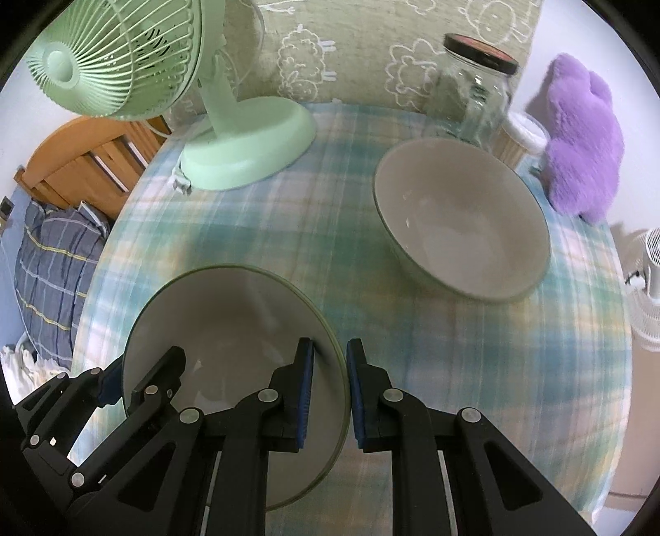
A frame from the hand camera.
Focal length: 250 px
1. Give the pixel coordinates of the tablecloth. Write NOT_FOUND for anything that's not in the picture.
<474, 351>
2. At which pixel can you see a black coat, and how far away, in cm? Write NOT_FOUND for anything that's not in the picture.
NOT_FOUND
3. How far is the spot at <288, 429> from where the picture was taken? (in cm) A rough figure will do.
7 cm
